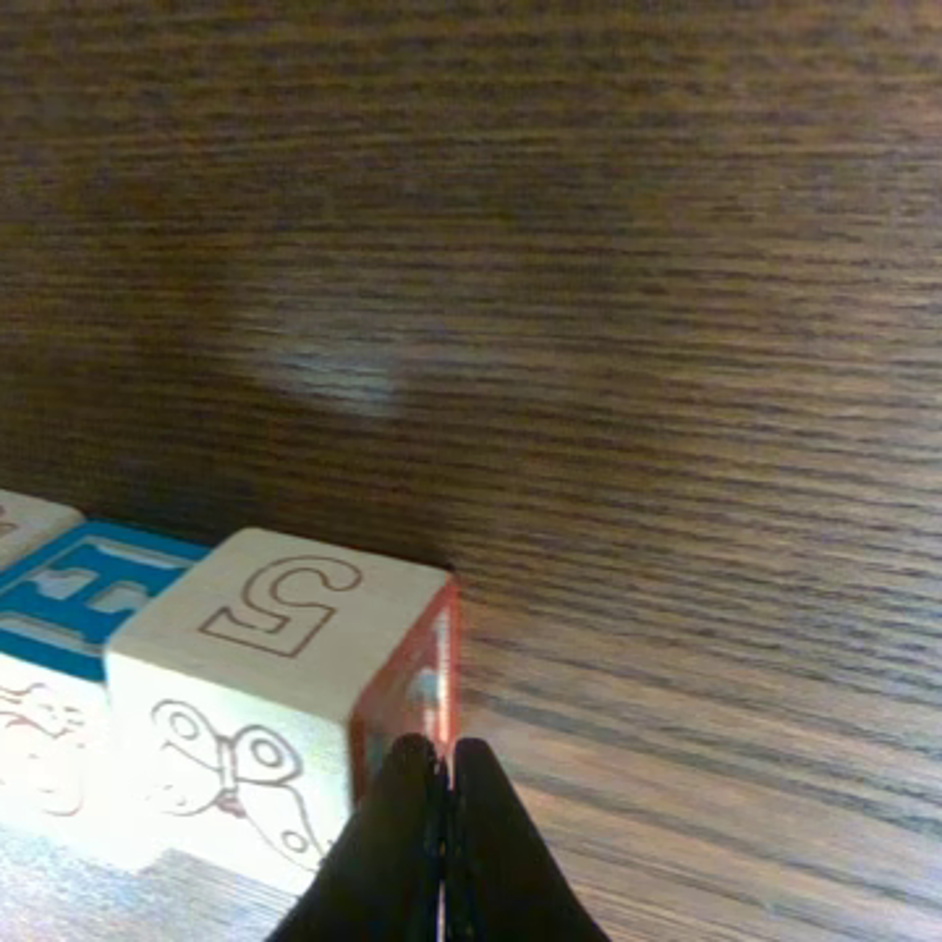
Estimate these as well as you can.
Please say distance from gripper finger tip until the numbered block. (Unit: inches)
0.9 inches
